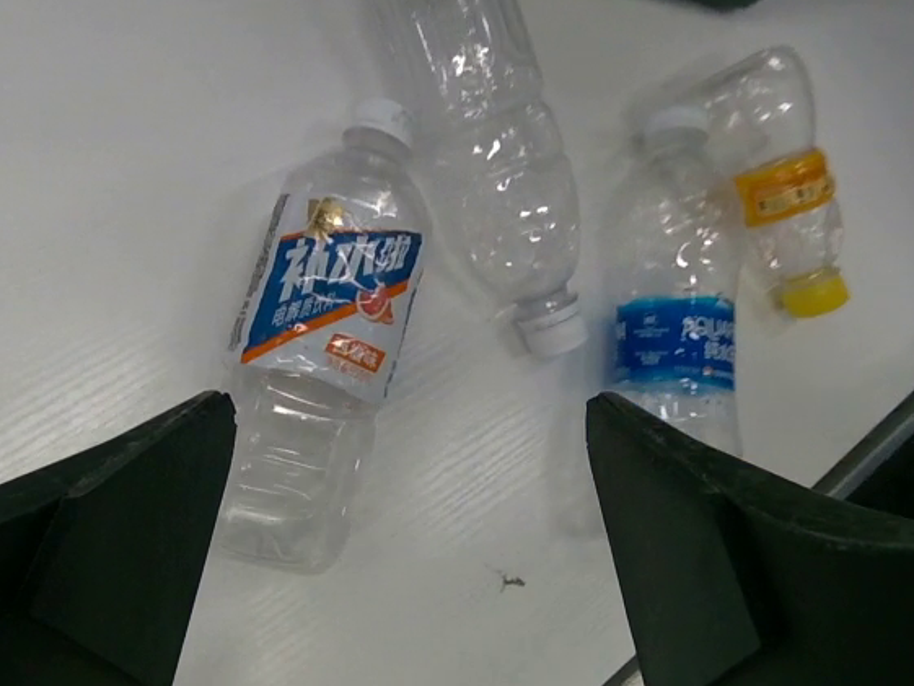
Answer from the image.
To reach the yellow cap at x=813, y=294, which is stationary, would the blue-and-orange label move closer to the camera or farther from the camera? farther
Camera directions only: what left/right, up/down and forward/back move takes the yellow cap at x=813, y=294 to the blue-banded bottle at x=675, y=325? left: 0.102m; down: 0.018m; back: 0.062m
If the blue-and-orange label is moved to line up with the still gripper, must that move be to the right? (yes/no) yes
